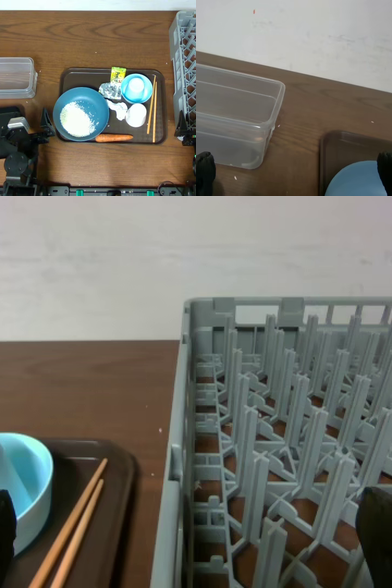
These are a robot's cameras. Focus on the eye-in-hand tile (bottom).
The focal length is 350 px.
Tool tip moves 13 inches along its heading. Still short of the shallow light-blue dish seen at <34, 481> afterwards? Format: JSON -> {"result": false}
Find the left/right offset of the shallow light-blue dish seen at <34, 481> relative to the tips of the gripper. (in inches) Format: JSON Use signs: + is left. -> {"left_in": 4.9}
